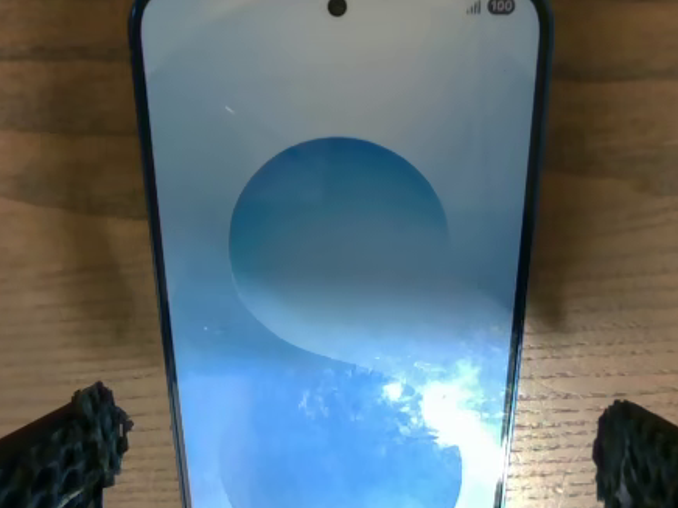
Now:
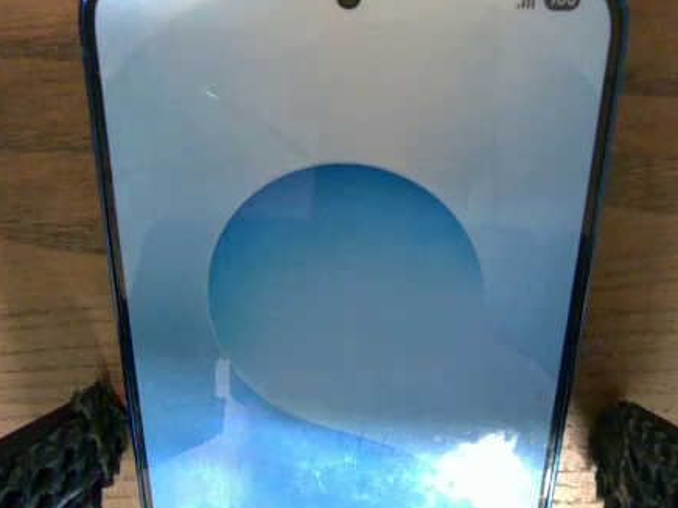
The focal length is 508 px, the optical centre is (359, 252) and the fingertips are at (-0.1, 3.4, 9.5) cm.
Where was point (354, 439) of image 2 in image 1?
[349, 368]
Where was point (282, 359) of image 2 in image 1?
[287, 299]
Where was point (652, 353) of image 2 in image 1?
[593, 295]
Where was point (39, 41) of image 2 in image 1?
[94, 46]
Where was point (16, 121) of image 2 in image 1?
[73, 112]
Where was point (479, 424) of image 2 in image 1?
[450, 352]
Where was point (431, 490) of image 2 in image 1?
[414, 410]
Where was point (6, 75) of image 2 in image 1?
[68, 73]
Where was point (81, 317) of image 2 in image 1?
[123, 273]
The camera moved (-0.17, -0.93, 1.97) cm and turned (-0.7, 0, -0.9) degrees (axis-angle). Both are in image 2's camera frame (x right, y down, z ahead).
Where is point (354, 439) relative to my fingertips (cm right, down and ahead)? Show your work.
Same point in image 1: (349, 368)
Lens distortion: small
With the camera's turn undone = (349, 368) rotated by (0.7, 0, 0.9) degrees = (347, 361)
Parallax in y = 361 - 439 = -78 px
Pixels from centre = 361 - 252 = 109 px
Depth = (focal length * move down - pixels from centre * move ahead) / parallax = (508 * (-0.93) - 109 * 1.97) / (-78) = (-472.44 - 214.73) / (-78) = -687.17 / (-78) = 8.8 cm
Right of the camera = (x - centre x) * depth / focal length = (354 - 359) * 8.8 / 508 = -0.1 cm
Down from the camera = (y - centre y) * depth / focal length = (439 - 252) * 8.8 / 508 = 3.2 cm
From the fingertips = (right, down, depth) - fingertips = (-0.1, 3.2, 8.8) - (-0.1, 3.4, 9.5) = (0.0, -0.2, -0.7) cm
Between the fingers? yes
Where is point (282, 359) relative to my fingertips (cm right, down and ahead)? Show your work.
Same point in image 1: (287, 299)
Lens distortion: small
With the camera's turn undone = (287, 299) rotated by (0.7, 0, 0.9) degrees = (286, 292)
Parallax in y = 292 - 359 = -67 px
Pixels from centre = 292 - 252 = 40 px
Depth = (focal length * move down - pixels from centre * move ahead) / parallax = (508 * (-0.93) - 40 * 1.97) / (-67) = (-472.44 - 78.8) / (-67) = -551.24 / (-67) = 8.2 cm
Right of the camera = (x - centre x) * depth / focal length = (282 - 359) * 8.2 / 508 = -1.2 cm
Down from the camera = (y - centre y) * depth / focal length = (359 - 252) * 8.2 / 508 = 1.7 cm
From the fingertips = (right, down, depth) - fingertips = (-1.2, 1.7, 8.2) - (-0.1, 3.4, 9.5) = (-1.1, -1.7, -1.3) cm
Between the fingers? no
